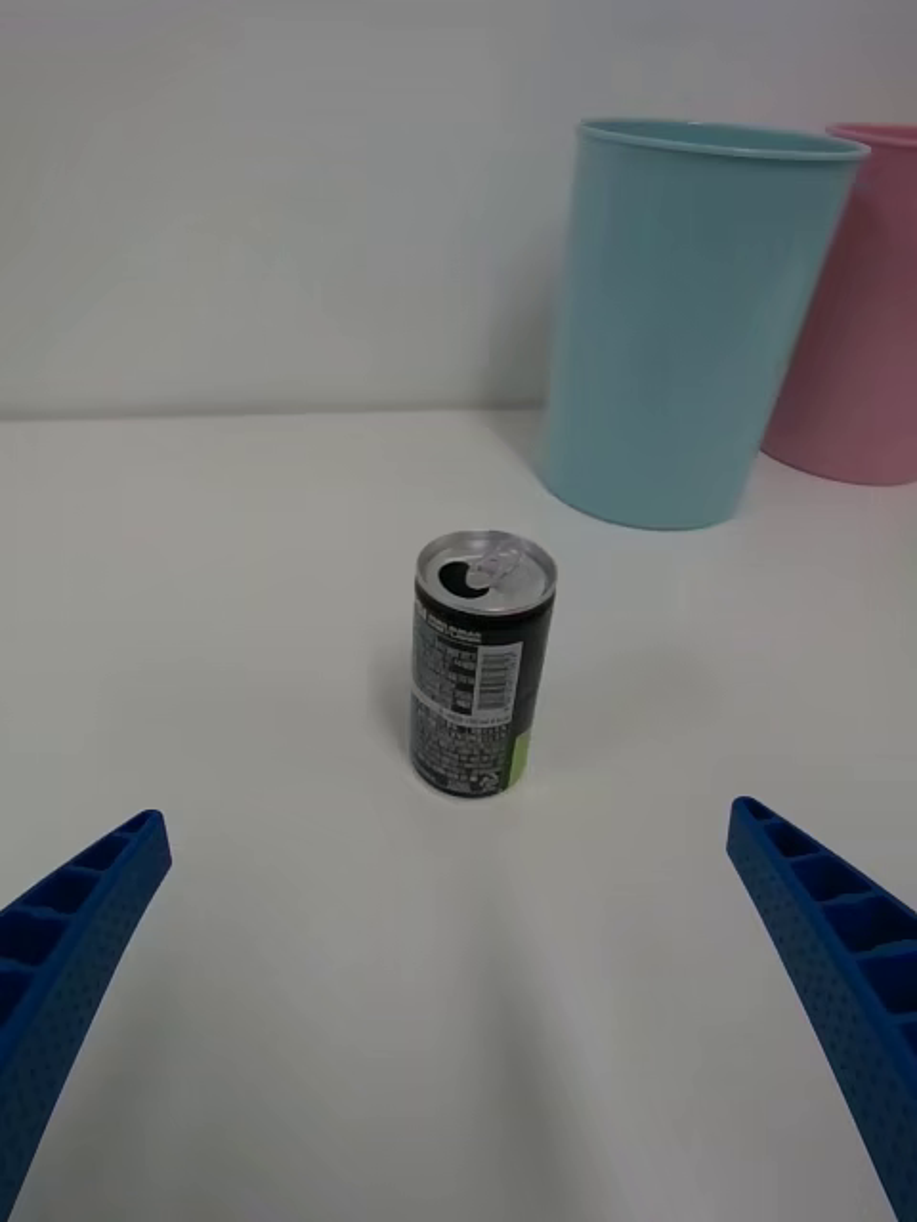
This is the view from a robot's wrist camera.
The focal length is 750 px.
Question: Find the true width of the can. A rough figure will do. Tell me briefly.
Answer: About 2 in, judging by the image.

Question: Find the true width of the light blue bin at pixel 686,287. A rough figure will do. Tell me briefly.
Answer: About 6 in, judging by the image.

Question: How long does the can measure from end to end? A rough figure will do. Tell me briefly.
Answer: Around 4 in, longest side.

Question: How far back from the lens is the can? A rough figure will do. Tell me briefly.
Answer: Around 10 in.

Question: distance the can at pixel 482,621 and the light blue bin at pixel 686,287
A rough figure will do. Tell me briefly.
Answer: Just about 10 in.

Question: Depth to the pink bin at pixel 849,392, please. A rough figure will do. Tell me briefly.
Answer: Looks like 21 in.

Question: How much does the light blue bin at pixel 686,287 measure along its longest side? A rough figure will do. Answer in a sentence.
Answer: I make the light blue bin at pixel 686,287 about 10 in.

